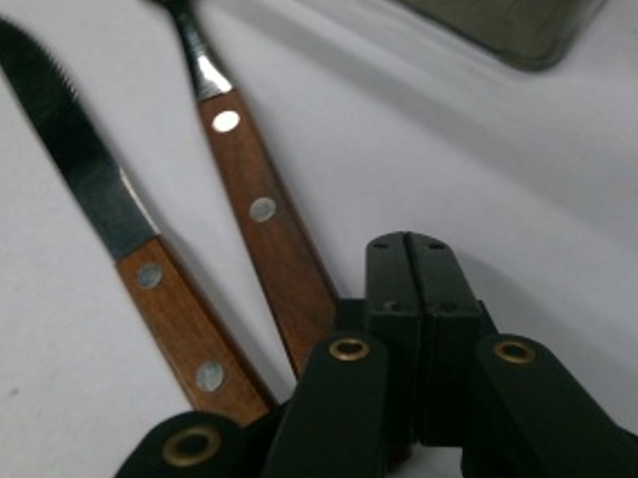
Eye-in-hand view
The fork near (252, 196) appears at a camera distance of 12.3cm.
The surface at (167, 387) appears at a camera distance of 10.7cm.
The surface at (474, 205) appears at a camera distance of 11.6cm.
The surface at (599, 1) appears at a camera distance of 12.4cm.
